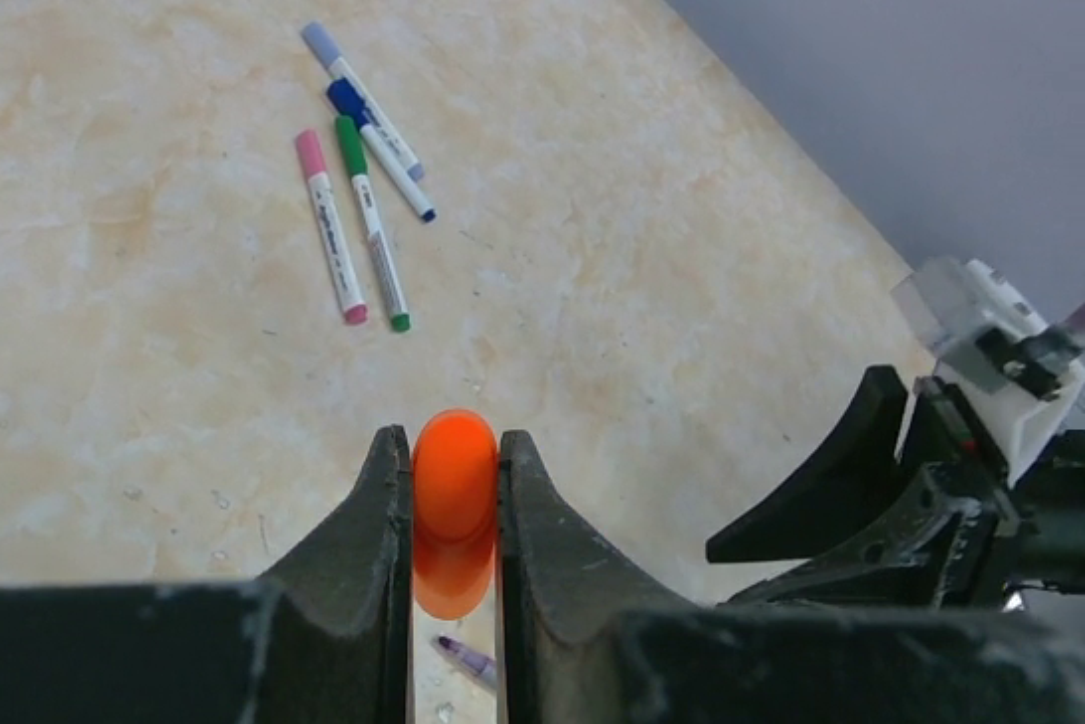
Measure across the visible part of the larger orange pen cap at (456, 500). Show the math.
Physical size ≈ 3.9 cm
Opposite edges: (456, 410), (456, 619)
Size in the image = 619 − 410 = 209 px
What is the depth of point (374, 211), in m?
0.46
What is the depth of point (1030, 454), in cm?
27.3
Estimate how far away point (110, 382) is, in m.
0.36
